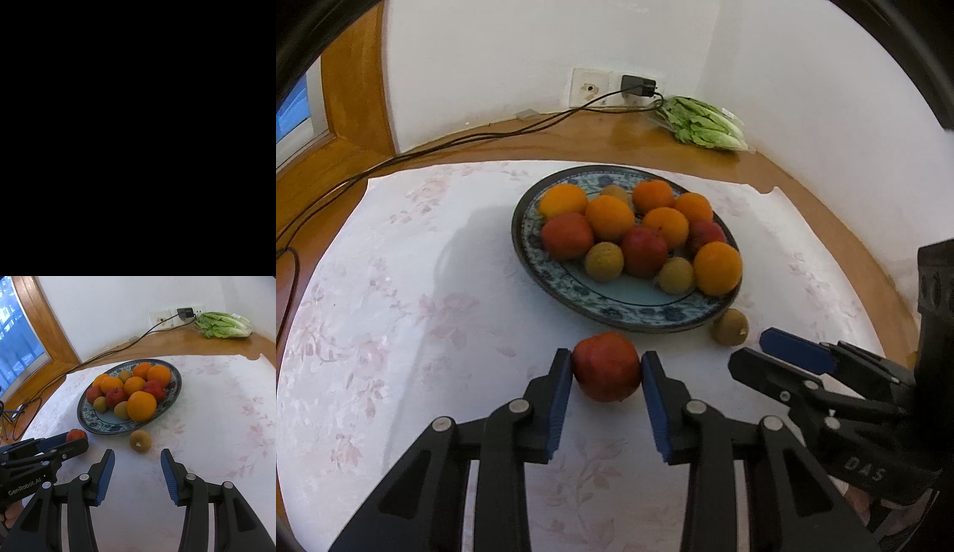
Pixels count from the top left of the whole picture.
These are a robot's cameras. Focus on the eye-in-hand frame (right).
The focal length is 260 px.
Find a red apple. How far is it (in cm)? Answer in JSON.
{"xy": [607, 367], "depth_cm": 10.7}
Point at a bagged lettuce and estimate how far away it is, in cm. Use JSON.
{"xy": [704, 125], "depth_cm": 39.0}
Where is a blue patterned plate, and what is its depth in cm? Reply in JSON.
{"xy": [616, 313], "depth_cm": 14.9}
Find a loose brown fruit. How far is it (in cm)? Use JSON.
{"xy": [730, 325], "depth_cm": 14.5}
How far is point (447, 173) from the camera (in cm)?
22.6
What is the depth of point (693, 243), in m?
0.18
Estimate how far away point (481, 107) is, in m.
0.32
